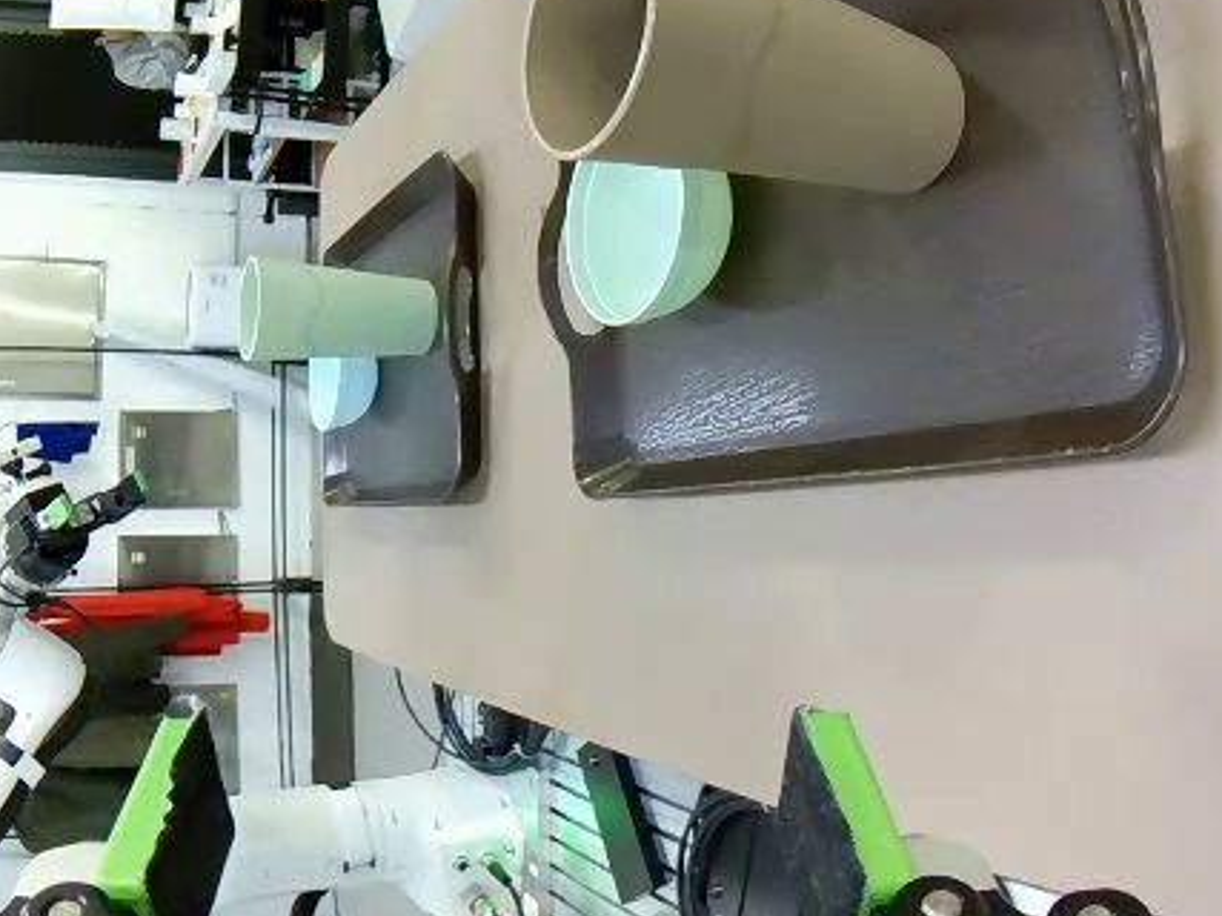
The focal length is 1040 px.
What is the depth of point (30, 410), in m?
3.695
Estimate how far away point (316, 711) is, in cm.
422.2
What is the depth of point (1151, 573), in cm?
30.1
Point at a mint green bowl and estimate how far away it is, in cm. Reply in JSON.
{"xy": [642, 227], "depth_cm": 50.6}
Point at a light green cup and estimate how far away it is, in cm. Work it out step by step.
Pixel: (299, 313)
Edges: (340, 270), (340, 356)
Apparent span = 356 - 270 = 86 px
Real span: about 7.0 cm
Distance from the camera = focal length * real span / apparent span = 1040 * 7.0 / 86 = 84.7 cm
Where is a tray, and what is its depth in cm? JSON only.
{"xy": [974, 322], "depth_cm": 37.1}
